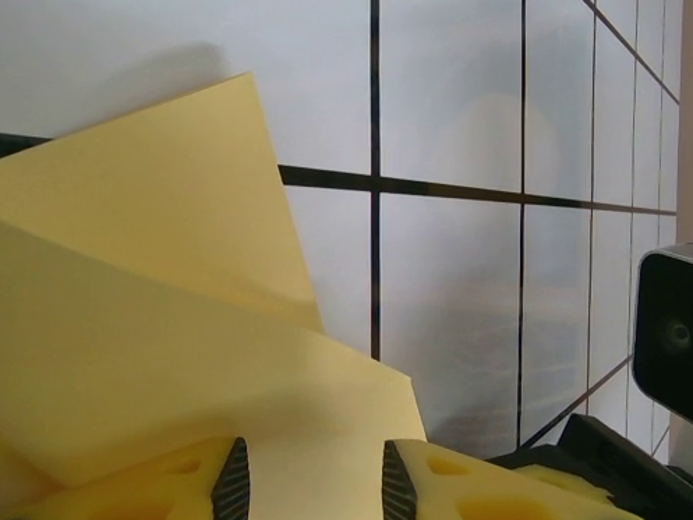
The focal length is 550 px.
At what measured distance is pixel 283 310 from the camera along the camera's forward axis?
11.2cm

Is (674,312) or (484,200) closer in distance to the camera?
(674,312)

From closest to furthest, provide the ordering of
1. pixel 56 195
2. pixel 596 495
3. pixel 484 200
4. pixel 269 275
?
1. pixel 56 195
2. pixel 269 275
3. pixel 596 495
4. pixel 484 200

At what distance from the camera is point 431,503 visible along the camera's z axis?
6.9 centimetres

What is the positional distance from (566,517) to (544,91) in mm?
202

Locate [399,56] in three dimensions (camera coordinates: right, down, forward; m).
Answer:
(0.014, -0.053, 0.144)

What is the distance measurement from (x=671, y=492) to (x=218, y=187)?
0.442 feet

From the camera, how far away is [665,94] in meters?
0.468

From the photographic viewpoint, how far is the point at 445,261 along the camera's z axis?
0.168 meters

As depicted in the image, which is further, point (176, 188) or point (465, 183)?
point (465, 183)

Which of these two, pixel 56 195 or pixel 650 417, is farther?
pixel 650 417

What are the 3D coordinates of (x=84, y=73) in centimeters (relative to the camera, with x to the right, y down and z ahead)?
(-3.8, -2.7, 7.7)

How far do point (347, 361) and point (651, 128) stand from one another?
15.70 inches

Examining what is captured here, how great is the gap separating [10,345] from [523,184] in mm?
191

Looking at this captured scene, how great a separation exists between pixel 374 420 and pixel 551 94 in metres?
0.176

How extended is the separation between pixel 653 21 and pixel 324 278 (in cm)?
41.2

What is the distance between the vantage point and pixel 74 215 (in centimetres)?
7.6

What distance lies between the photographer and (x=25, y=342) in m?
0.068

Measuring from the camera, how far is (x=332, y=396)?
0.370 ft

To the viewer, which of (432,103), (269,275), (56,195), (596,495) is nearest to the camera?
(56,195)

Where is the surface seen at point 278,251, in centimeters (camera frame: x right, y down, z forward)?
(-1.4, -0.2, 11.0)

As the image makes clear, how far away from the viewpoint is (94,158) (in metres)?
0.079

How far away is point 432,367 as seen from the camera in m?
0.163
